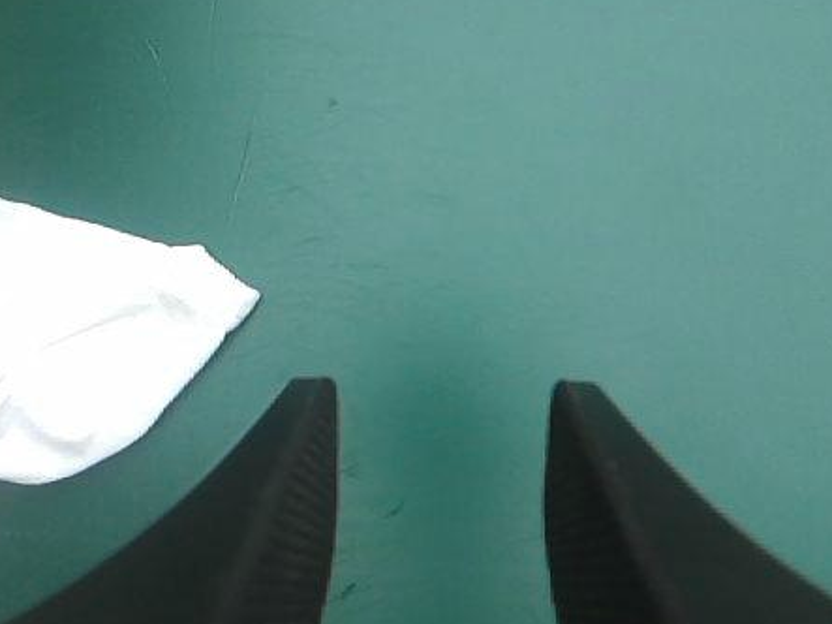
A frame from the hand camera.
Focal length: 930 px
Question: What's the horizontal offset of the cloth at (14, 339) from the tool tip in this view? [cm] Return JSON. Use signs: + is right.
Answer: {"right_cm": -15.7}

